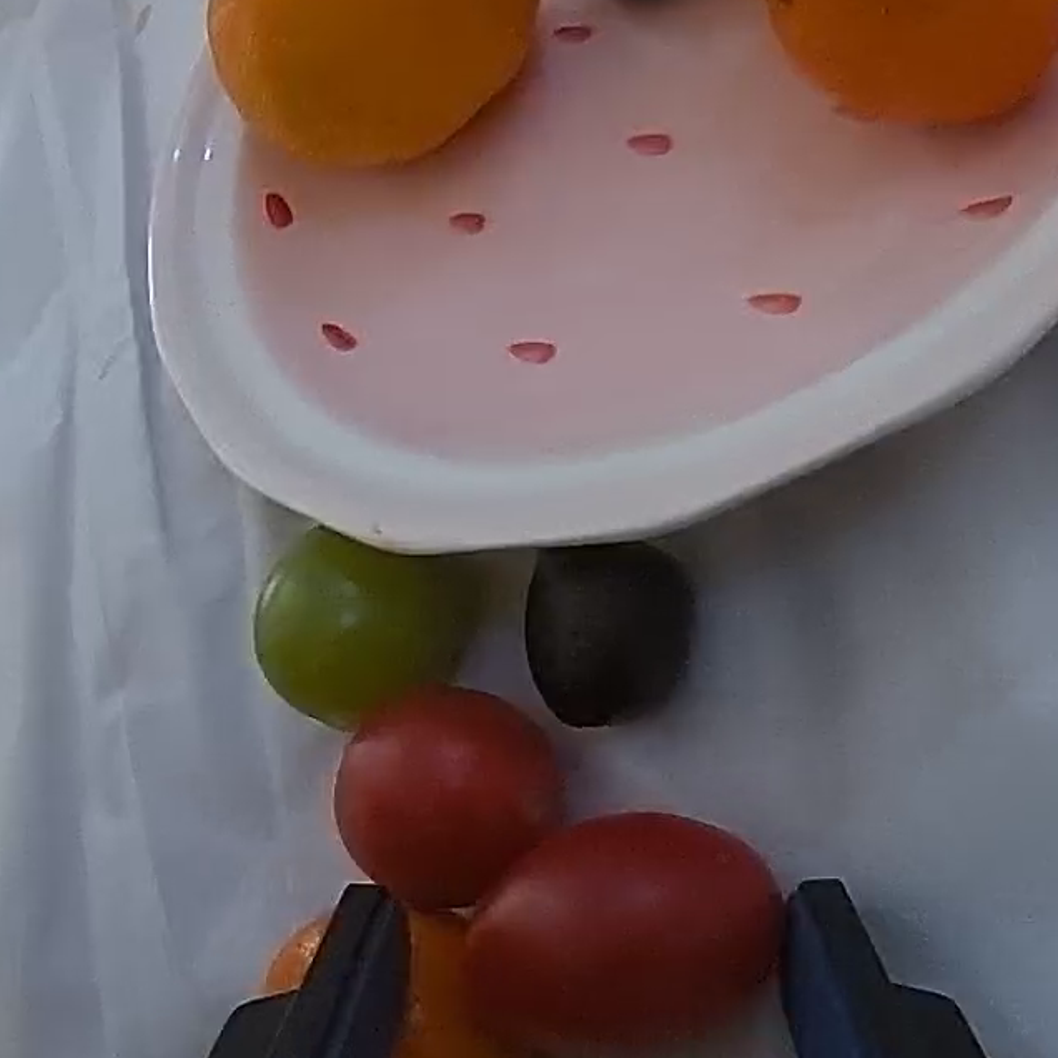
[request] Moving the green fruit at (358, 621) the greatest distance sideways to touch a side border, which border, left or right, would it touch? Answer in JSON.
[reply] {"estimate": "right"}
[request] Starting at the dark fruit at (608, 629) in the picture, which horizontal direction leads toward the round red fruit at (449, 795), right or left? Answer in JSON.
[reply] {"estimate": "left"}
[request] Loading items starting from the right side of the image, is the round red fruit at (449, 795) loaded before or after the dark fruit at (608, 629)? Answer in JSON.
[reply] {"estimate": "after"}
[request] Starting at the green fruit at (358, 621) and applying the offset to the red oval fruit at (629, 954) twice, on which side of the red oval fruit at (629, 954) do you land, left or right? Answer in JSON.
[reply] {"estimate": "right"}
